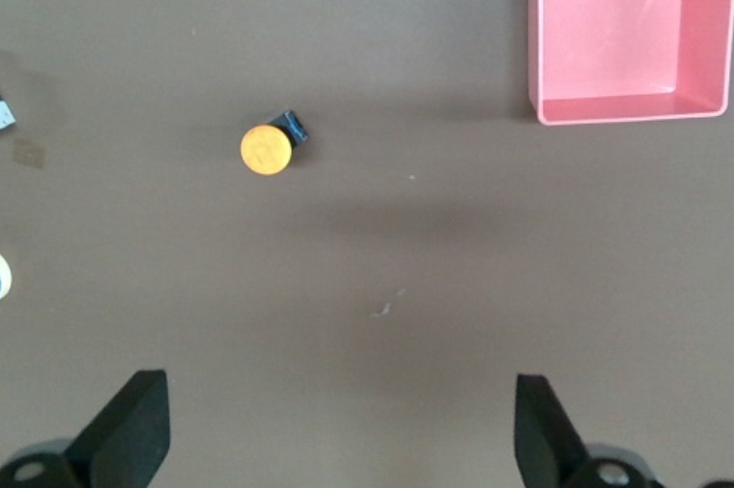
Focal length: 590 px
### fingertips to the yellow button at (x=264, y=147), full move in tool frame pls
8.0 cm left, 4.7 cm up, 29.8 cm forward

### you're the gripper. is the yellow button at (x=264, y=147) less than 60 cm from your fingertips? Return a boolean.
True

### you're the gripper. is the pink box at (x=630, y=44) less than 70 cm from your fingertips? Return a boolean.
True

